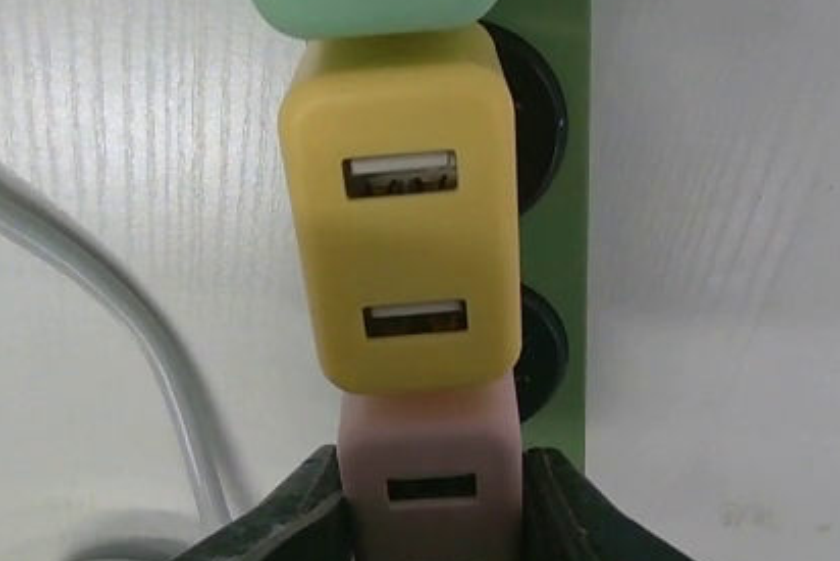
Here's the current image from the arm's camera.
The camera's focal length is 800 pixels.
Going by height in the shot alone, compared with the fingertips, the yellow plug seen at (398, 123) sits higher.
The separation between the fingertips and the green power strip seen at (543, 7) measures 8 cm.
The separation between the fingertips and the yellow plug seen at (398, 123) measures 8 cm.
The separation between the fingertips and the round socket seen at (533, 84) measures 7 cm.
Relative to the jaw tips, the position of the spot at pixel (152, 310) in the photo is higher.
